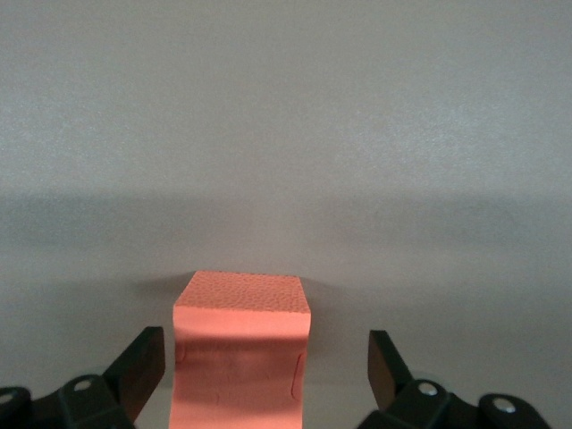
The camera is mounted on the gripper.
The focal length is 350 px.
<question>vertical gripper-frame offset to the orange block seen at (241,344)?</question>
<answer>1.2 cm up</answer>
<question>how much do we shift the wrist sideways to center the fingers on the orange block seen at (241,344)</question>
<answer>0.9 cm left</answer>
